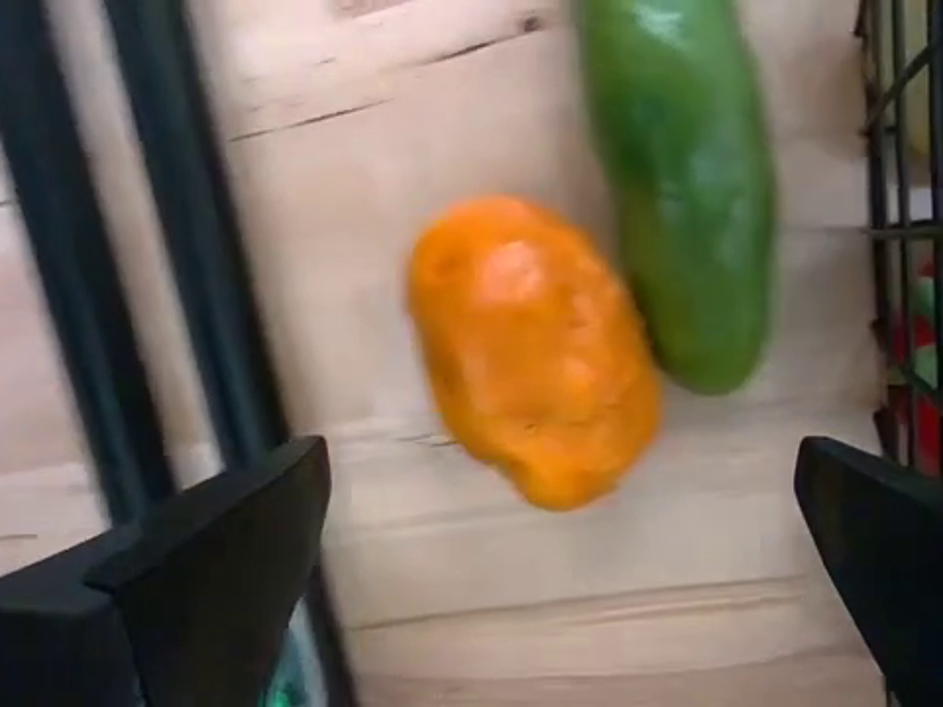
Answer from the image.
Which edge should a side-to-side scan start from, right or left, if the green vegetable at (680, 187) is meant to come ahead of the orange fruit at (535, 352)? right
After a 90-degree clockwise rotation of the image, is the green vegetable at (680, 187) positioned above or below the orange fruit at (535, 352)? below
